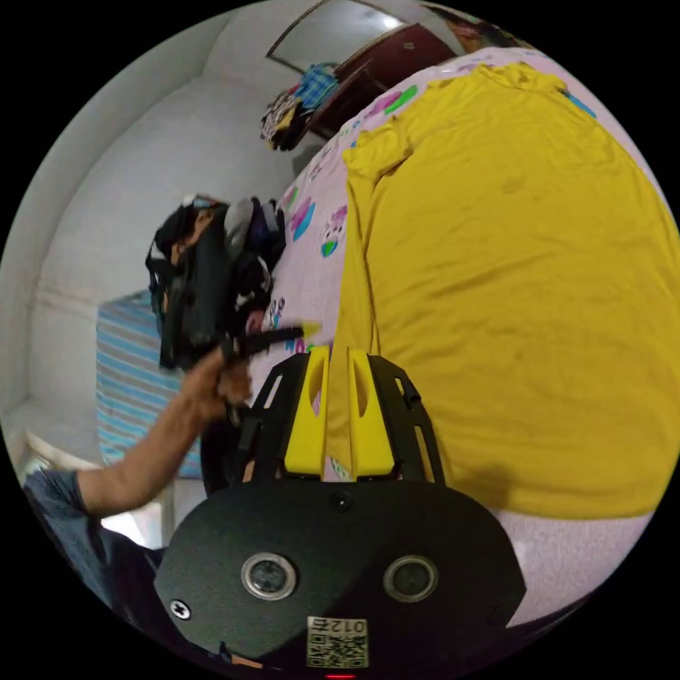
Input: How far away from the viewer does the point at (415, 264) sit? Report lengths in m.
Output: 0.21 m
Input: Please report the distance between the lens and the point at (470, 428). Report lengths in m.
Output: 0.14 m
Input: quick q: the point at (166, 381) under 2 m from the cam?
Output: yes
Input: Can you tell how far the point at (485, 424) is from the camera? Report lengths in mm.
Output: 126 mm
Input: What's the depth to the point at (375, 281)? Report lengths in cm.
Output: 26 cm
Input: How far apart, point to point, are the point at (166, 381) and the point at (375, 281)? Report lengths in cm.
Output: 146 cm
